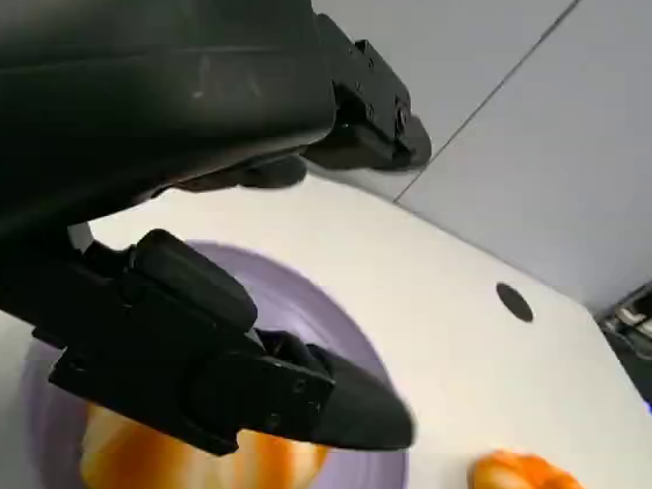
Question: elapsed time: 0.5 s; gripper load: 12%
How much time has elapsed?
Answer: 0.5 s

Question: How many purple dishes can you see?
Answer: Just one.

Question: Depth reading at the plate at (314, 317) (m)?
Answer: 0.292

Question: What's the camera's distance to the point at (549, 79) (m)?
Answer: 0.378

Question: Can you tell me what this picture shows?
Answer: A black robotic gripper reaches over a white table, where an orange-and-white item sits on a purple dish and another orange item lies near the bottom right.

